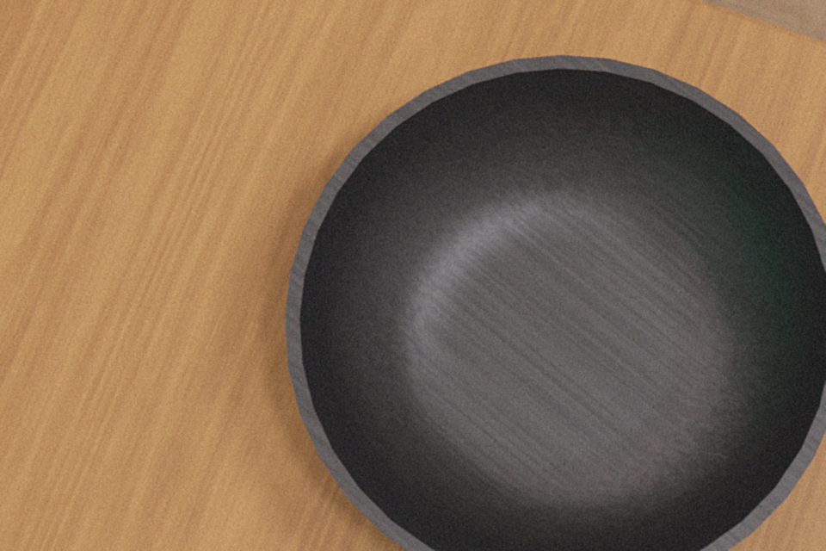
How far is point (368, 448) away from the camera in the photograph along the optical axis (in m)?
0.425

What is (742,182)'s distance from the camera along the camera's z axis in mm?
432

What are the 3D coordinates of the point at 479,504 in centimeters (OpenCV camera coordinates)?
(1.4, 4.8, 42.9)

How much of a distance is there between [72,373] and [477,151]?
10.1 cm

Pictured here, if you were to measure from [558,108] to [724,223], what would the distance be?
43 millimetres

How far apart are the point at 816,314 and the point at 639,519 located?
5.5 centimetres

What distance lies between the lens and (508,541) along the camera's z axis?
1.381 feet

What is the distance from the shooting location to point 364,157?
428 millimetres

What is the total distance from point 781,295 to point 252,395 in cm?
11.5

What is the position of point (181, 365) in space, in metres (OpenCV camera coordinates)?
(-0.051, 0.020, 0.450)

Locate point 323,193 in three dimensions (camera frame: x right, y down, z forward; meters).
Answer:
(-0.018, -0.017, 0.426)

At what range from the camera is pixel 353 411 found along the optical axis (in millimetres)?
428

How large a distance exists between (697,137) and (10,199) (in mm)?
153

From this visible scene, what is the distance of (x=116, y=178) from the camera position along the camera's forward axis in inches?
18.20

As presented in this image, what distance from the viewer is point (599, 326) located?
1.456 feet

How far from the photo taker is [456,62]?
0.465 meters

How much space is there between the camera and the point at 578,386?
17.35 inches

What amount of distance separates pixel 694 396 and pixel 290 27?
12.4 cm
